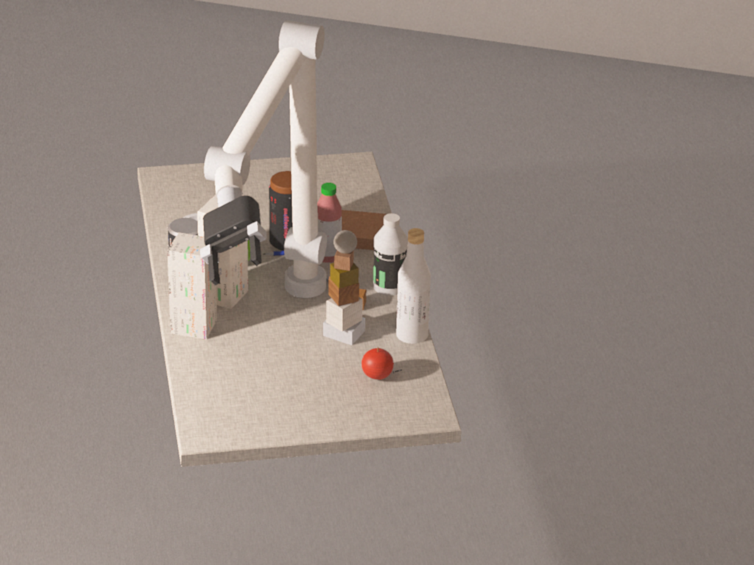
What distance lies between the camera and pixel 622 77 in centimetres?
642.5

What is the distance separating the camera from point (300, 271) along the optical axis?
14.106 feet

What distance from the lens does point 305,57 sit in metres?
4.00

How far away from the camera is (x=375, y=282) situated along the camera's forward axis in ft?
14.21

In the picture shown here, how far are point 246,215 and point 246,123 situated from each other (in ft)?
0.66

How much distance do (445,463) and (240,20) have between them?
7.053 feet

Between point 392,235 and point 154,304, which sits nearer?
point 392,235

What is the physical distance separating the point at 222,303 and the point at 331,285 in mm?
248

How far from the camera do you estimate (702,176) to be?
19.637 feet

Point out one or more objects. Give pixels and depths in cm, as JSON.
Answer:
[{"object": "block", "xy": [344, 276], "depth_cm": 411.8}]

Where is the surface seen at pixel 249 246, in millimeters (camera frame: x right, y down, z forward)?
(-251, -70, 4370)

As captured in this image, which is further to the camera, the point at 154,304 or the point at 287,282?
the point at 154,304

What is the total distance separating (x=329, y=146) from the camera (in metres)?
6.07

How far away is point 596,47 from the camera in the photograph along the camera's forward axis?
6.52m

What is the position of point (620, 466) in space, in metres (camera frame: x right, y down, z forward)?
(0.542, 0.409, 4.966)

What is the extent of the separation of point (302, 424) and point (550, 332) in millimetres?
1500

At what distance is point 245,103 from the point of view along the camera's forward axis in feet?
20.53

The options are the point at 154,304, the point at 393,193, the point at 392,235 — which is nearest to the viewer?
the point at 392,235
